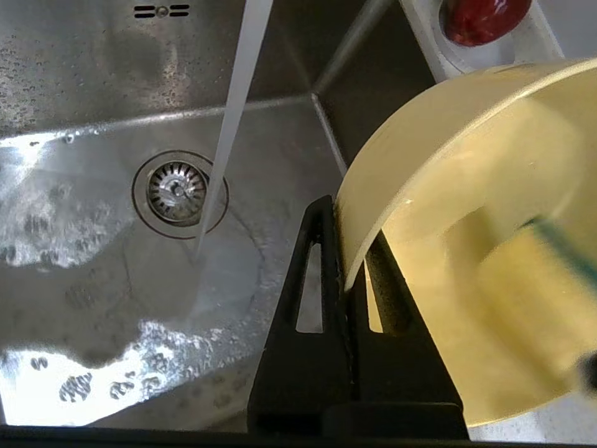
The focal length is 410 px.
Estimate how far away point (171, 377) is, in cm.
44.4
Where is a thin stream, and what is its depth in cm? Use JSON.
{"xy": [240, 79], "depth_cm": 22.3}
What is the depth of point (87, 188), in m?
0.47
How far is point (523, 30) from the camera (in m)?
0.42
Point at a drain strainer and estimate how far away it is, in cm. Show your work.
Location: (171, 179)
Edge pixels: (157, 232), (181, 151)
Span in pixels = sqrt((181 - 157)^2 + (232 - 151)^2) = 84 px
Actual span: about 11.0 cm
Distance from the camera = focal length * actual span / span in pixels = 410 * 11.0 / 84 = 53.7 cm
